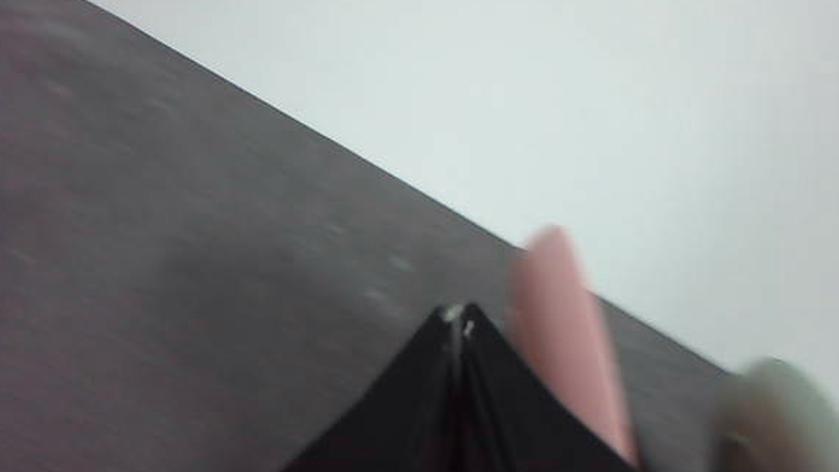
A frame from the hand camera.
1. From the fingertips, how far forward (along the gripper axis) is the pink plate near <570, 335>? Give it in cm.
11.0cm
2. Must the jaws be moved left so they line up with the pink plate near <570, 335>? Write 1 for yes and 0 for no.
0
